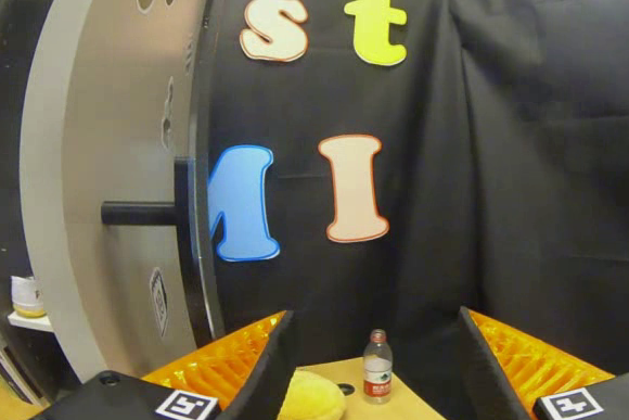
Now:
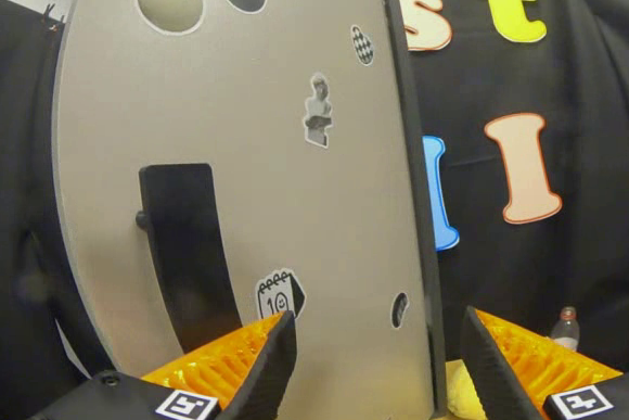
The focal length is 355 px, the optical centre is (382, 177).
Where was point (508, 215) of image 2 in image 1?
[331, 233]
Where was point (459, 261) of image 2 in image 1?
[276, 273]
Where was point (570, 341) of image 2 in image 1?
[385, 362]
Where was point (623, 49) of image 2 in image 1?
[480, 82]
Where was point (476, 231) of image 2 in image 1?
[295, 246]
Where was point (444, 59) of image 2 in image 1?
[292, 71]
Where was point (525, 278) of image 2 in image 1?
[345, 297]
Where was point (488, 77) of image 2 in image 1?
[332, 95]
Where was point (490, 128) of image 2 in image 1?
[324, 145]
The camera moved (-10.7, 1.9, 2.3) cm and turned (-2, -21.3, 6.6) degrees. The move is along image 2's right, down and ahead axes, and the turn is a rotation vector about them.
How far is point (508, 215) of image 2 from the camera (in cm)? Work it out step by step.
In image 1: (331, 233)
Lens distortion: too large to triangulate
Depth ≈ 91.2 cm
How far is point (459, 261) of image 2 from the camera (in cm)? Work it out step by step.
In image 1: (276, 273)
Lens distortion: too large to triangulate
Depth ≈ 91.4 cm
